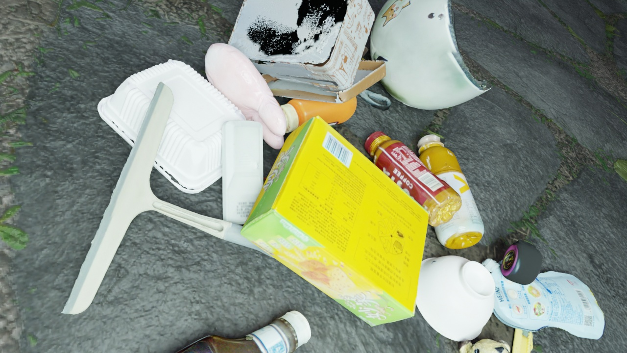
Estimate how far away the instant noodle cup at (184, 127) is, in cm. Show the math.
Endpoints: (120, 83), (221, 176)
Actual span ≈ 17.4 cm
Apparent span = √((221 - 120)² + (176 - 83)²) = 137 px
Focal length ≈ 450 px
Depth = focal length × actual span / apparent span = 450 × 17.4 / 137 = 57.2 cm
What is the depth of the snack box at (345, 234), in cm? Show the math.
Endpoints: (264, 179), (417, 287)
Actual span ≈ 22.1 cm
Apparent span = √((417 - 264)² + (287 - 179)²) = 187 px
Depth = focal length × actual span / apparent span = 450 × 22.1 / 187 = 53.2 cm
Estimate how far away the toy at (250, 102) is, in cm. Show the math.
Endpoints: (208, 49), (285, 131)
Actual span ≈ 15.2 cm
Apparent span = √((285 - 208)² + (131 - 49)²) = 112 px
Depth = focal length × actual span / apparent span = 450 × 15.2 / 112 = 61.1 cm
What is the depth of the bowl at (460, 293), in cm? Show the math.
Endpoints: (456, 255), (456, 341)
Actual span ≈ 11.3 cm
Apparent span = 341 - 255 = 86 px
Depth = focal length × actual span / apparent span = 450 × 11.3 / 86 = 59.1 cm
